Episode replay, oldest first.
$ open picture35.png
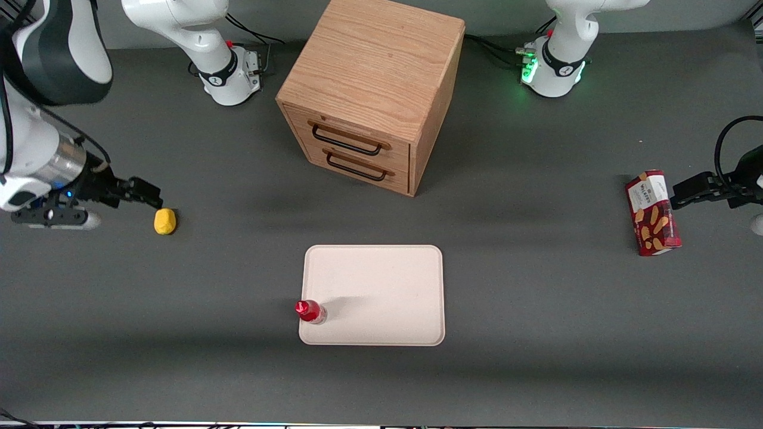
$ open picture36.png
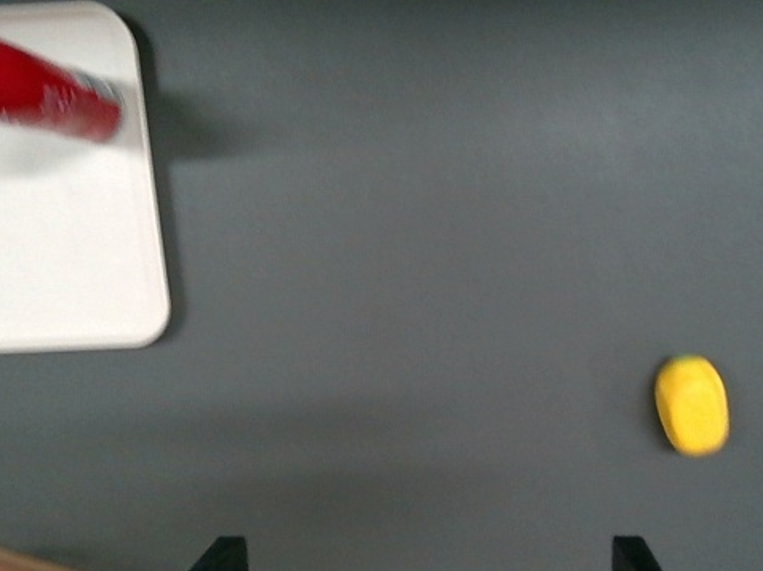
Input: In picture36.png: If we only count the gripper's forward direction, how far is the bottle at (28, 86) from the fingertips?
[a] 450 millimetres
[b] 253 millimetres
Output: b
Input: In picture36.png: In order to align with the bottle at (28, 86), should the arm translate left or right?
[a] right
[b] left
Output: b
